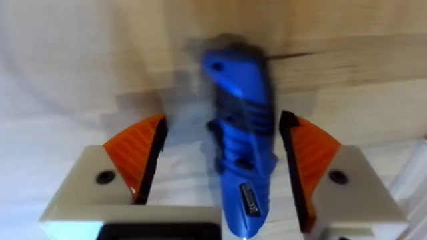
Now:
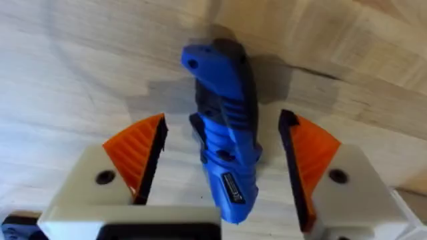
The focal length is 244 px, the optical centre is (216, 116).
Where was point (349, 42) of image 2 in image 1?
[306, 13]
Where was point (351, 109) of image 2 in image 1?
[338, 77]
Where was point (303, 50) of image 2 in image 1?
[262, 39]
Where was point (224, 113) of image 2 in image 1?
moved
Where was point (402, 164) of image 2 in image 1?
[416, 110]
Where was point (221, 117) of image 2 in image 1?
moved
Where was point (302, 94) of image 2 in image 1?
[280, 81]
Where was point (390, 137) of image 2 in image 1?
[391, 88]
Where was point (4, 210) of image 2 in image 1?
out of view
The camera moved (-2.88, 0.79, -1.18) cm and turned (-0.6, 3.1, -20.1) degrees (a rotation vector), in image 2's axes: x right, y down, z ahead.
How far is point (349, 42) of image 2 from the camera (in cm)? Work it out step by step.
Match in image 1: (306, 13)
Lens distortion: small
Without the rotation = (306, 13) rotated by (0.6, -3.1, 20.1) degrees = (321, 47)
Shift in x = 321 - 349 = -28 px
Pixels from centre = 321 - 216 = 105 px
Depth = (focal length * move right - pixels from centre * move ahead) / shift = (244 * (-2.88) - 105 * (-1.18)) / (-28) = (-702.72 - (-123.9)) / (-28) = -578.82 / (-28) = 20.7 cm
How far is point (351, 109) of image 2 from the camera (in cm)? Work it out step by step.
Match in image 1: (338, 77)
Lens distortion: small
Without the rotation = (338, 77) rotated by (0.6, -3.1, 20.1) degrees = (328, 116)
Shift in x = 328 - 351 = -23 px
Pixels from centre = 328 - 216 = 112 px
Depth = (focal length * move right - pixels from centre * move ahead) / shift = (244 * (-2.88) - 112 * (-1.18)) / (-23) = (-702.72 - (-132.16)) / (-23) = -570.56 / (-23) = 24.8 cm
